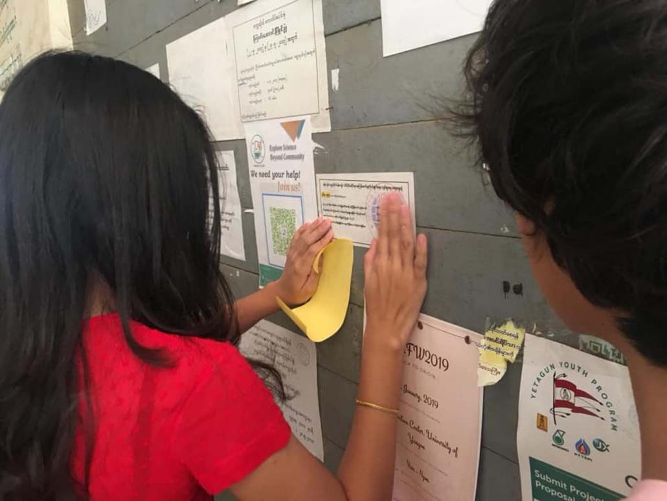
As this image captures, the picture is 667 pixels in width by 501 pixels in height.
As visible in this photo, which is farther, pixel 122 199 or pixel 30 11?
pixel 30 11

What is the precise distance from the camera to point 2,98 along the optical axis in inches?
24.5

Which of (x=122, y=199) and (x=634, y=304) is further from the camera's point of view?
(x=122, y=199)

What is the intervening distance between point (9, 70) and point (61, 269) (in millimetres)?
1916

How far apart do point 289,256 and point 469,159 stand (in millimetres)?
377

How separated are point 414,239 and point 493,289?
0.12 metres

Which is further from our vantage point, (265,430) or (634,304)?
(265,430)

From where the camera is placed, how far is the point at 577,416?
597 mm

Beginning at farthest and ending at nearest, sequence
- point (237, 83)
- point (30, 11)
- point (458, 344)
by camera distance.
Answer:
1. point (30, 11)
2. point (237, 83)
3. point (458, 344)

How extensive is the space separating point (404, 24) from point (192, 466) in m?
0.53

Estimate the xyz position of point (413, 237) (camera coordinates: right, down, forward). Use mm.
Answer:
(102, -17, 713)

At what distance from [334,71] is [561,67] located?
49cm

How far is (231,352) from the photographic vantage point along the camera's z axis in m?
0.58

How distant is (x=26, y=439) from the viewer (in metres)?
0.57

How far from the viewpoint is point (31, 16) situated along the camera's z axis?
6.01 feet

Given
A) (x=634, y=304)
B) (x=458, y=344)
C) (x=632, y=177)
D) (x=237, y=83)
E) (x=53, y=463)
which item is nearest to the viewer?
(x=632, y=177)

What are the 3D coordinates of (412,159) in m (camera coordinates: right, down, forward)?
(0.10, -0.11, 0.69)

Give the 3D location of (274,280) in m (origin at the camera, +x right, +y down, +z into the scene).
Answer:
(-0.11, 0.05, 1.02)

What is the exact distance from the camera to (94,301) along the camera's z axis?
61 cm

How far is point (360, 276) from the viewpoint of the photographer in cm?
82

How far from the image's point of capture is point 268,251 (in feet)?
3.34

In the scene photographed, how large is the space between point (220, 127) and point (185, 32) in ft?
0.71

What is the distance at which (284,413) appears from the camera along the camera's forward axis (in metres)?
1.10
